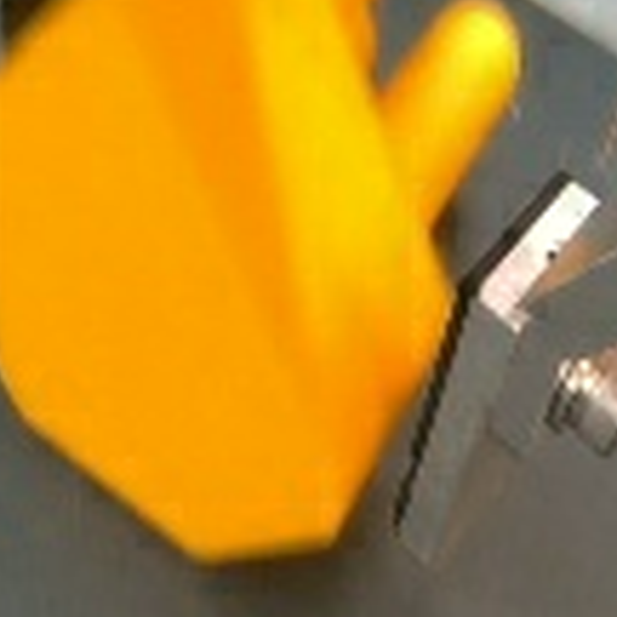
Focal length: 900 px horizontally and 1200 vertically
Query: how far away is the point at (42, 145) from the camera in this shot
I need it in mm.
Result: Approximately 120 millimeters.
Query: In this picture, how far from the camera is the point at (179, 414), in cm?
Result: Approximately 12.7 centimeters.
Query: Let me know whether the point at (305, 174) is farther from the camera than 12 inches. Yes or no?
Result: No.
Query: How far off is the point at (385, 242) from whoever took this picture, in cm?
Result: Approximately 13.8 centimeters.
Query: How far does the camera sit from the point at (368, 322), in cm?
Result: Approximately 13.2 centimeters.
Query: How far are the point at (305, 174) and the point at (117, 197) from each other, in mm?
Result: Approximately 26 millimeters.
